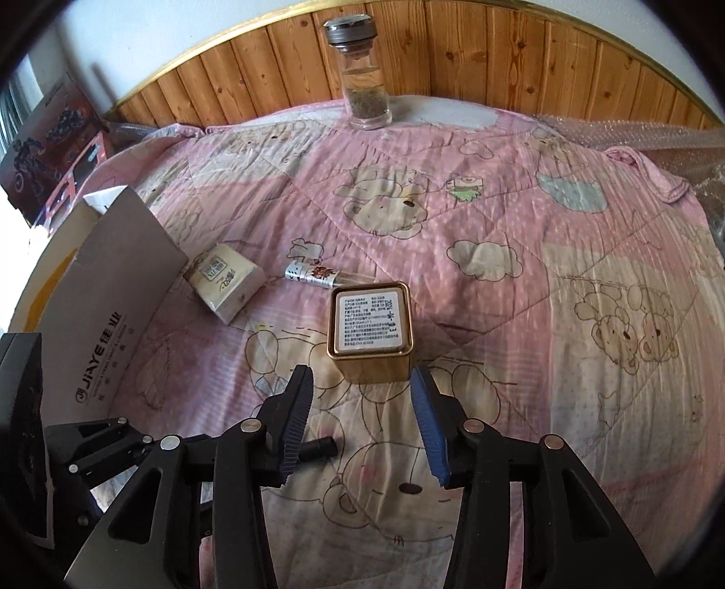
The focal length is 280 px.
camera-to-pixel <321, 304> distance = 8.7 in
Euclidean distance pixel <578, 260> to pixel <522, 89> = 12.6 in
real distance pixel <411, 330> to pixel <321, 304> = 3.7 in
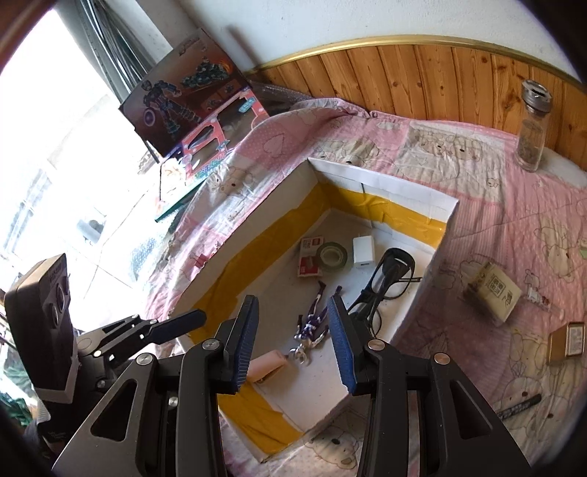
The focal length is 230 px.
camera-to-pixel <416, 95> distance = 16.0 in
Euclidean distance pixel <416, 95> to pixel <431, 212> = 16.1 in
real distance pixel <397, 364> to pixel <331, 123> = 26.1 in
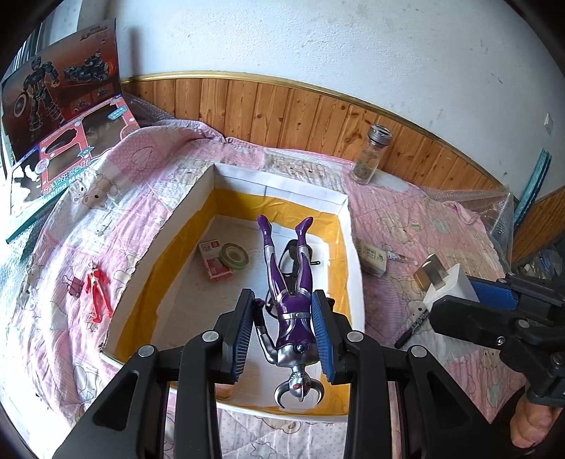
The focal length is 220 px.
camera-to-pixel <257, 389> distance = 8.9 in
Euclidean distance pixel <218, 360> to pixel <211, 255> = 10.9 in
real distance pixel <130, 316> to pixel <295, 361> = 6.8 in
